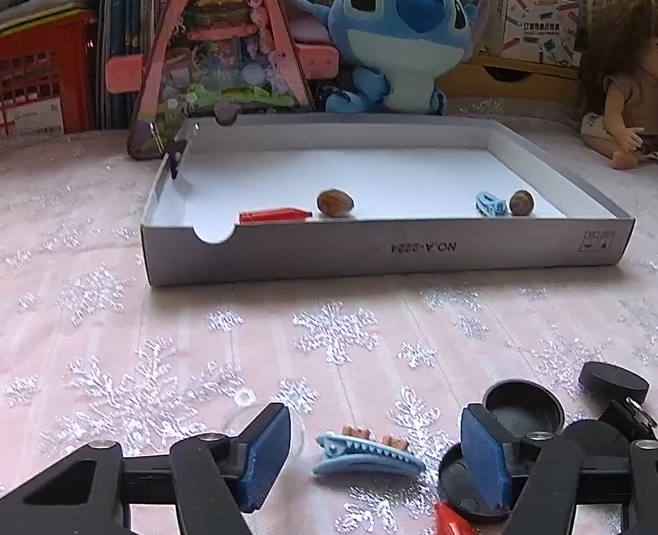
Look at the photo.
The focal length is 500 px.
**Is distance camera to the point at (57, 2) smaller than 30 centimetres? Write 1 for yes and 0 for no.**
0

